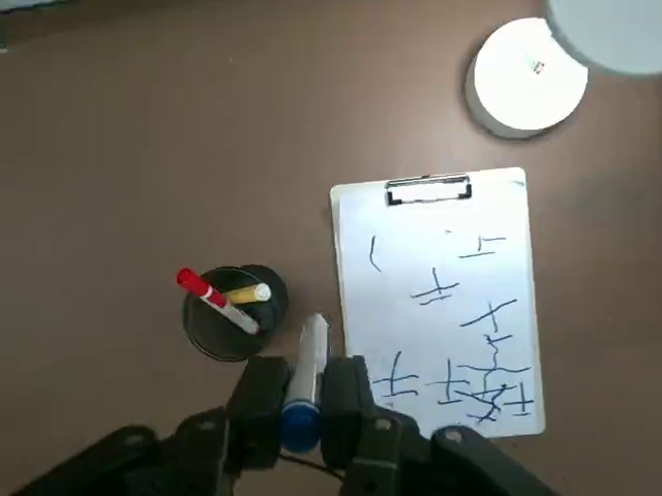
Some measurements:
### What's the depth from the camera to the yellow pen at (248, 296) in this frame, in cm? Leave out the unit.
36.8

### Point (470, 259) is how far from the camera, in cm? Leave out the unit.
45.9

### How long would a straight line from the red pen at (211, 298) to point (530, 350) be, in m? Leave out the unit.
0.360

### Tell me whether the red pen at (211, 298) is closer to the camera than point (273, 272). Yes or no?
yes

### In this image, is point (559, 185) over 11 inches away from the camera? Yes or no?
yes

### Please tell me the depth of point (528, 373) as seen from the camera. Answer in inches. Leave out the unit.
18.2

